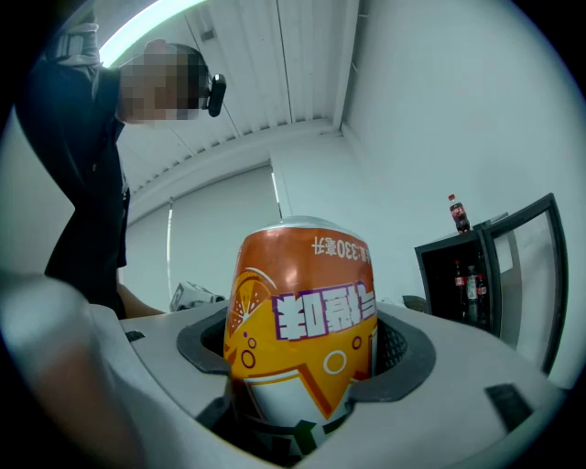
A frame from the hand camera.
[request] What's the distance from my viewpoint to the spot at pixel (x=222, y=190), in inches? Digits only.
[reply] 68.5
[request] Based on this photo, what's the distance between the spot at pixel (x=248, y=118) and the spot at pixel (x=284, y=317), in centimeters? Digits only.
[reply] 215.9
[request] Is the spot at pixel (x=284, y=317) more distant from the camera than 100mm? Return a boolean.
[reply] False
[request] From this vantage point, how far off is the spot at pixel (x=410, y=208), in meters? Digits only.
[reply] 0.927
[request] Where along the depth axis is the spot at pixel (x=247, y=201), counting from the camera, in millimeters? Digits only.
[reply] 1611
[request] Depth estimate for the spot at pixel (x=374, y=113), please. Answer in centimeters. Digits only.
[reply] 100.4
